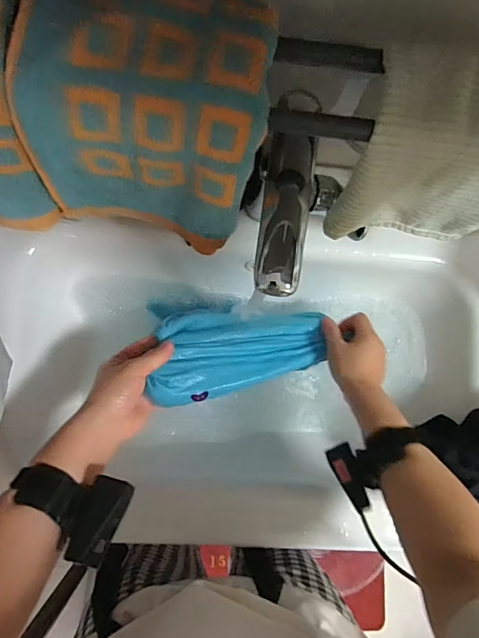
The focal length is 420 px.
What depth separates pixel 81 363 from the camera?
56.2 cm

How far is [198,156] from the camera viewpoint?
0.971 ft

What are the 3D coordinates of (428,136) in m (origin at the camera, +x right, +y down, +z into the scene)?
(0.128, -0.124, 0.295)

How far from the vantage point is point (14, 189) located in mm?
340

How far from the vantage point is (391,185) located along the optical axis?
0.340m

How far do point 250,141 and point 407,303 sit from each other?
0.412 meters

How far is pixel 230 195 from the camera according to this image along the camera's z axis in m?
0.327

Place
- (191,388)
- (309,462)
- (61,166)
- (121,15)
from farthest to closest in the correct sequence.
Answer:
1. (309,462)
2. (191,388)
3. (61,166)
4. (121,15)

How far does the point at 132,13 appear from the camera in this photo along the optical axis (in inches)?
10.48

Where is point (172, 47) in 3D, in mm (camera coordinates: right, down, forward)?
(-41, -167, 268)

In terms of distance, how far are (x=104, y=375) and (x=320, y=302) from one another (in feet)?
1.124

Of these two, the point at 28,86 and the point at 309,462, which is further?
the point at 309,462

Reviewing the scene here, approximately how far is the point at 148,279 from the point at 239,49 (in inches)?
14.52

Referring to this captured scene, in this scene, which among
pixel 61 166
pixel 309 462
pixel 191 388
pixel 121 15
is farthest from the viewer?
pixel 309 462

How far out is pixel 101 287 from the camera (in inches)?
22.67

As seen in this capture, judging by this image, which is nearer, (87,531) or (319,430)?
(87,531)

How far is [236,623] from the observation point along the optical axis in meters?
0.333

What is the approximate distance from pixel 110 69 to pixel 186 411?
0.426m

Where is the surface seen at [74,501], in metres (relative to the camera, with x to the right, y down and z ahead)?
(-0.140, 0.156, 0.356)

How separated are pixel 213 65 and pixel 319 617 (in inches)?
19.43

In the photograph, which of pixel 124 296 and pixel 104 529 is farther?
pixel 124 296

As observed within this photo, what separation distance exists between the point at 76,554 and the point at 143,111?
331mm

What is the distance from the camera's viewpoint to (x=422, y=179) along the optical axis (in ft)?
1.090
